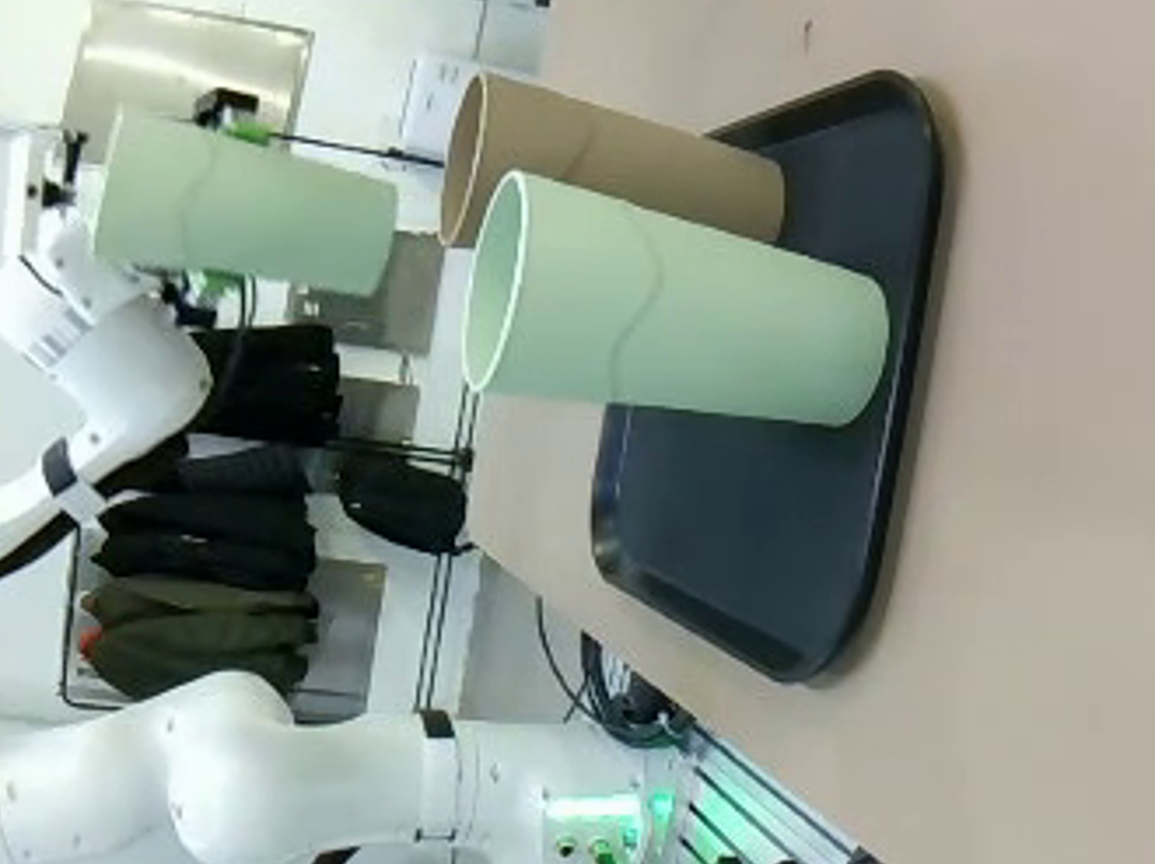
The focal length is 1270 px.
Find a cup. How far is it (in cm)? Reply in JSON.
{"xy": [603, 299], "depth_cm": 45.3}
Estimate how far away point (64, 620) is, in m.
4.244
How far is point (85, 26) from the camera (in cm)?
400.6
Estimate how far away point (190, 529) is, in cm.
410.4
